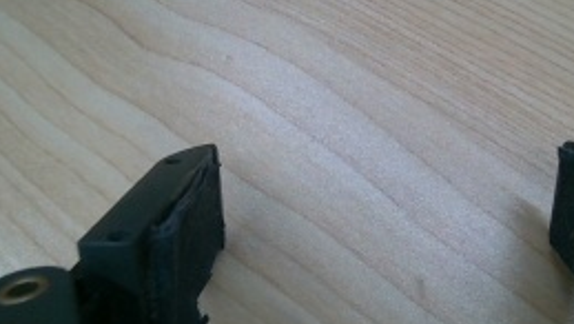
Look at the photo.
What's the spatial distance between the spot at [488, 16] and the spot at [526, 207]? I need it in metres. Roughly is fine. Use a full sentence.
Measured in 3D, the distance from the spot at [488, 16] to the spot at [526, 207] is 0.06 metres.
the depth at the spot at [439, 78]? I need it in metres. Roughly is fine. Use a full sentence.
The depth of the spot at [439, 78] is 0.12 metres.
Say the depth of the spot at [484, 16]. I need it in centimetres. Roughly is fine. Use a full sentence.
From where the picture was taken, the spot at [484, 16] is about 13 centimetres away.
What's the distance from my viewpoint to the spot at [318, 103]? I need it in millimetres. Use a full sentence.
From where the picture was taken, the spot at [318, 103] is about 122 millimetres away.
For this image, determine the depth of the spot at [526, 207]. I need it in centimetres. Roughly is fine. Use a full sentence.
From the lens, the spot at [526, 207] is about 10 centimetres away.
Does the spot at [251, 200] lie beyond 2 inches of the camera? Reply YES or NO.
YES
